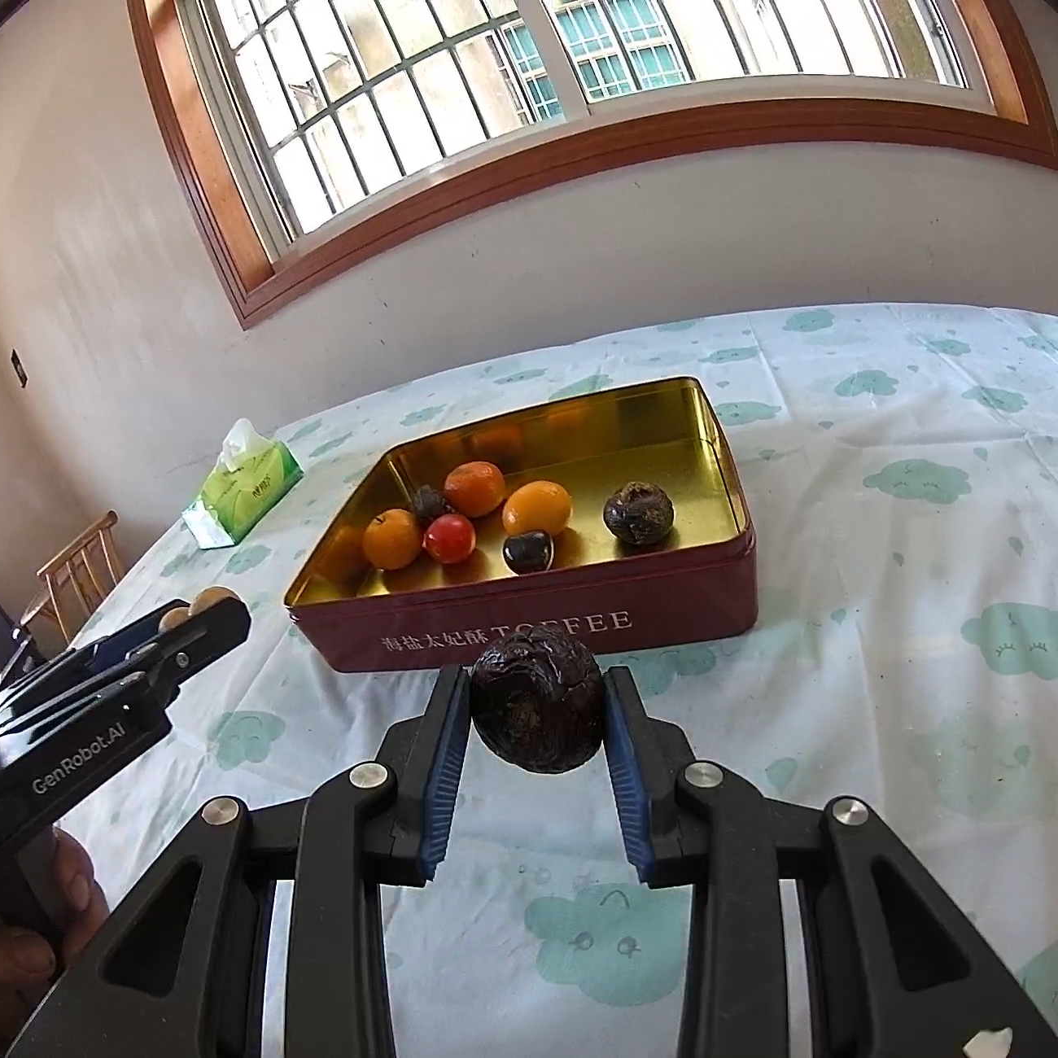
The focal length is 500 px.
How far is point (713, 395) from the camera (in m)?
0.383
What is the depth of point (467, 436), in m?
0.358
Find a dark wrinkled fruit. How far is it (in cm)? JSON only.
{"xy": [537, 704], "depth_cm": 10.6}
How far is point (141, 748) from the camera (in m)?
0.097
